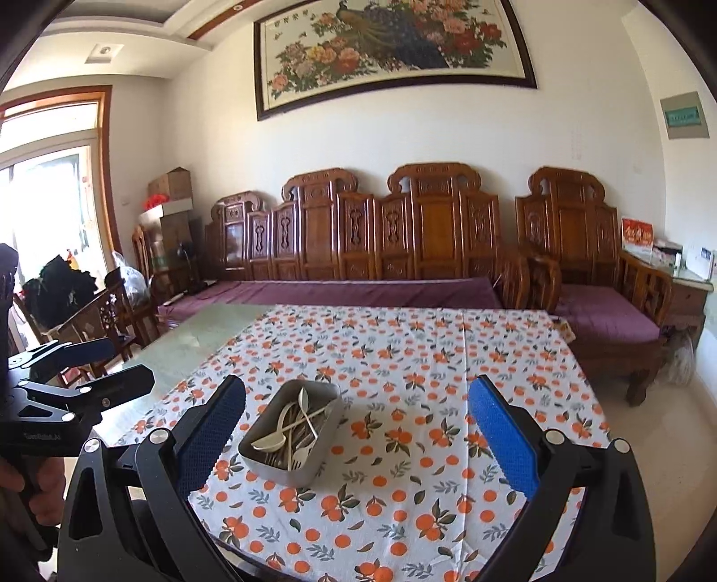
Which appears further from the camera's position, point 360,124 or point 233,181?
point 233,181

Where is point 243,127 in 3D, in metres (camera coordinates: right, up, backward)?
(-0.833, 1.284, -1.605)

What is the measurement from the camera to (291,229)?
67.20 inches

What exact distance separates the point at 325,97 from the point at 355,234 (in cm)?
92.8

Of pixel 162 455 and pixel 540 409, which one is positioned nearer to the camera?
pixel 162 455

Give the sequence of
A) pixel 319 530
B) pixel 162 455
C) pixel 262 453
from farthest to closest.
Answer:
pixel 262 453 → pixel 319 530 → pixel 162 455

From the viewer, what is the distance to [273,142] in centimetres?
159.2

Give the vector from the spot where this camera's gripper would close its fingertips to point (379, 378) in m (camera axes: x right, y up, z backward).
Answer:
(0.048, -0.132, -0.459)

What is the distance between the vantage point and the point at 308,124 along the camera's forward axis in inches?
58.39

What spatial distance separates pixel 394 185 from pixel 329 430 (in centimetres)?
136.7

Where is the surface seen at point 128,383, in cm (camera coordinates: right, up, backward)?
(-13.1, -4.7, -11.3)

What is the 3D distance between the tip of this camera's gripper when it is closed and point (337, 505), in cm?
31.8

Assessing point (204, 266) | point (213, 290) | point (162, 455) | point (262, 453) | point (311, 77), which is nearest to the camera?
point (162, 455)

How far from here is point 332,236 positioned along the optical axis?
1.62 meters

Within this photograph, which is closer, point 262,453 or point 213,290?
point 262,453

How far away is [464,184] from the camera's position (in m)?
1.32

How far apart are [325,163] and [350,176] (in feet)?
0.69

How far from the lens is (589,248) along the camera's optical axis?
111.4 cm

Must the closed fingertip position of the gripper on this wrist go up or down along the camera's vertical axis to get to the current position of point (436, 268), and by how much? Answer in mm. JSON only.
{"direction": "up", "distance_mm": 218}

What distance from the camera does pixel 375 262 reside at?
61.41 inches

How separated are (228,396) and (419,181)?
5.014 feet

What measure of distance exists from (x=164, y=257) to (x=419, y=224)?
1.83 meters

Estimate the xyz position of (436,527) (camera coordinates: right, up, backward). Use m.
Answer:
(0.106, -0.299, -0.264)

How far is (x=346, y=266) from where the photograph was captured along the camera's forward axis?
162.3 cm

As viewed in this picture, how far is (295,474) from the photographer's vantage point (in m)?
0.33

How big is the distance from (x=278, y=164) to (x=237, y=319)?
3.968 ft

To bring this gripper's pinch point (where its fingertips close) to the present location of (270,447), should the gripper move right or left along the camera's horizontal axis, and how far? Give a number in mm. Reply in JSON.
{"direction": "left", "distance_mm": 136}
